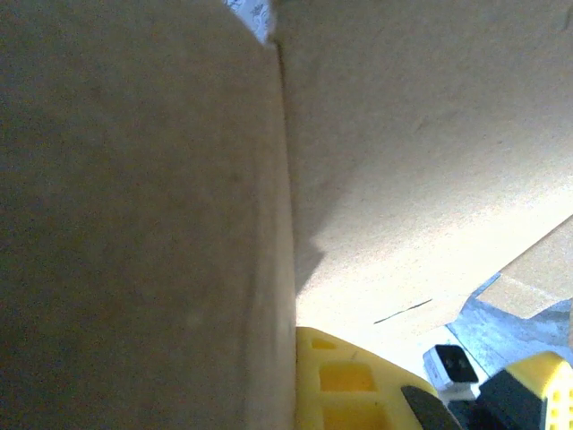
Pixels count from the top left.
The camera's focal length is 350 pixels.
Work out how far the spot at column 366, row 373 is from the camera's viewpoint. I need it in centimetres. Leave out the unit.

7.1

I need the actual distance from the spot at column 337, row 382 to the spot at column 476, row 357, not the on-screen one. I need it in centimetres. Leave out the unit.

65.8

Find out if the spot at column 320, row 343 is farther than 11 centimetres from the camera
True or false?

False

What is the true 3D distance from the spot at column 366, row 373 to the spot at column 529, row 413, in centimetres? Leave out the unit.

29.2

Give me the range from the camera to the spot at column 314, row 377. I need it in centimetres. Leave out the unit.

6.7

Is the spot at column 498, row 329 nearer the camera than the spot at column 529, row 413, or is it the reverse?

spot at column 529, row 413

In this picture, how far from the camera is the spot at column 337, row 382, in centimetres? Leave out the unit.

7.3

